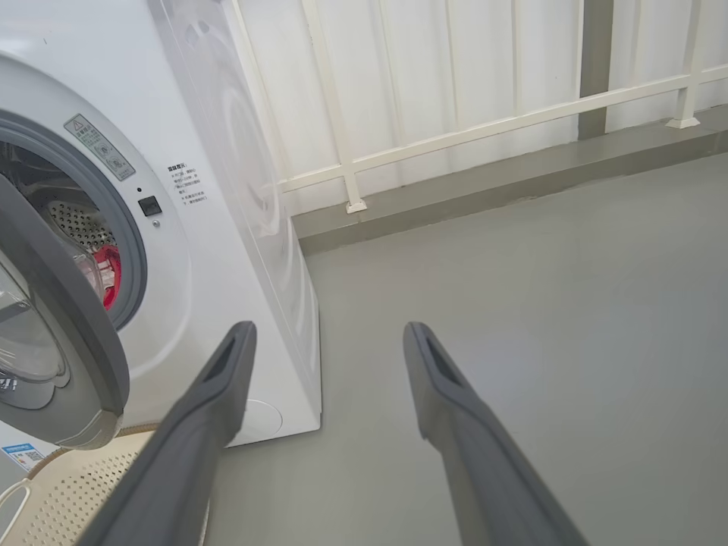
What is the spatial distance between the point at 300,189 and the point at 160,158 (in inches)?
30.71

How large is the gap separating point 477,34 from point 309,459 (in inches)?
45.09

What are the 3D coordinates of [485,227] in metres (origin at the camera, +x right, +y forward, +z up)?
(0.353, 1.115, 0.134)

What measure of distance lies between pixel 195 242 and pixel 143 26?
0.217 metres

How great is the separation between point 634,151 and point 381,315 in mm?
939

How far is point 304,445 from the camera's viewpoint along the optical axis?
1.957 feet

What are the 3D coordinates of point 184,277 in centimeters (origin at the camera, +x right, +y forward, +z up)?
(-22.8, 44.7, -0.5)

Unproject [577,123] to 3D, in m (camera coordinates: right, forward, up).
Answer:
(0.704, 1.278, 0.496)

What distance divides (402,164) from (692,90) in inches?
35.23

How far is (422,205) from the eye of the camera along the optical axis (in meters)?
1.137

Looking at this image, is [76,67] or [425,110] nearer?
[76,67]

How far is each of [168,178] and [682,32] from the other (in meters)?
1.512

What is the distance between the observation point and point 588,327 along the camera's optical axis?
69.7 cm

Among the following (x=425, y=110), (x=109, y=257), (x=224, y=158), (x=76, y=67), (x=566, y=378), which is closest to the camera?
(x=76, y=67)

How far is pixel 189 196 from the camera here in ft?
1.260

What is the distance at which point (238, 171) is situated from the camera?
0.467m

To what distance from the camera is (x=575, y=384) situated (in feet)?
1.980

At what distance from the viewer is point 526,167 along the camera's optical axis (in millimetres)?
1220

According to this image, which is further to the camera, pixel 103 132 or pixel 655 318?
pixel 655 318

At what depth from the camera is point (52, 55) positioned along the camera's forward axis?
30.3 centimetres

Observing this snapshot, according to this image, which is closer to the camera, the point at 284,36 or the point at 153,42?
the point at 153,42

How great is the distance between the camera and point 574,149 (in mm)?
1263

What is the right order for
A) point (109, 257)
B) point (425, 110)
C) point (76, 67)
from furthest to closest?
point (425, 110), point (109, 257), point (76, 67)
